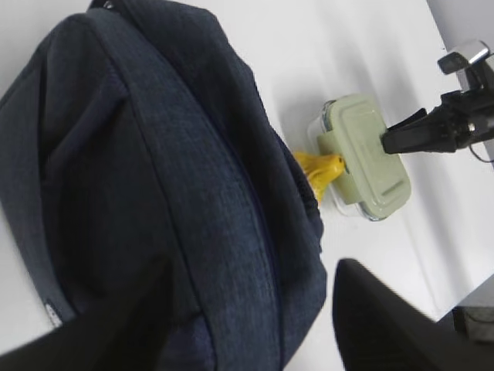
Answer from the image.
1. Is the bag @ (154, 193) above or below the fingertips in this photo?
The bag @ (154, 193) appears above the fingertips in the photo.
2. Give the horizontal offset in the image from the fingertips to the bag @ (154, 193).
It comes to 4.6 cm to the left.
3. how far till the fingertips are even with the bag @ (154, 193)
6.1 cm in the pointing direction.
